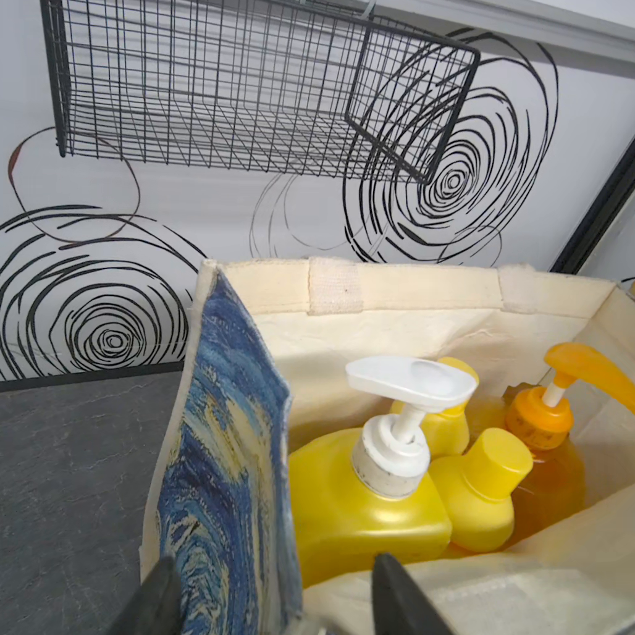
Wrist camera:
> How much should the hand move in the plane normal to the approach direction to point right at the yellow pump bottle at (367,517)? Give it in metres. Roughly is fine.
To center the yellow pump bottle at (367,517) on the tool axis, the gripper moves 0.05 m to the right and 0.08 m down.
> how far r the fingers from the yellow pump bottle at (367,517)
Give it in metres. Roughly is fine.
From the end effector fingertips to the yellow pump bottle at (367,517) it is 0.12 m.
